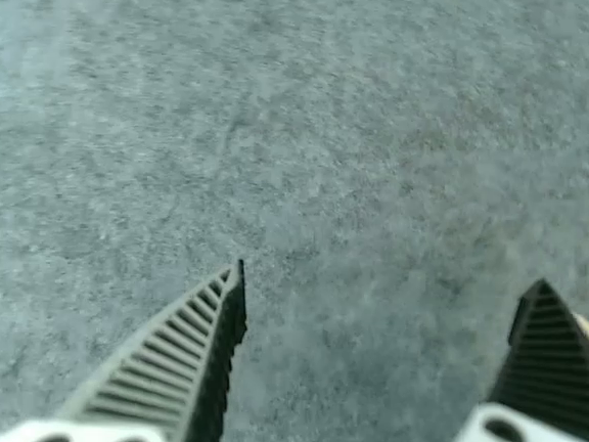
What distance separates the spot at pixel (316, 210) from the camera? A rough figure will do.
21 cm
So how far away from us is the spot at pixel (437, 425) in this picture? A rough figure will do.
19 cm
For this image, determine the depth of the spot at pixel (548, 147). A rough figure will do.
23 cm
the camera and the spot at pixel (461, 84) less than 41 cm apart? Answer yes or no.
yes
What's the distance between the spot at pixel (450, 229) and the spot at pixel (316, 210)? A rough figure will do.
6 cm
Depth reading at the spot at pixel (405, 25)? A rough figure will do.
25 cm
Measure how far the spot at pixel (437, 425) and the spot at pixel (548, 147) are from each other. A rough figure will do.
15 cm
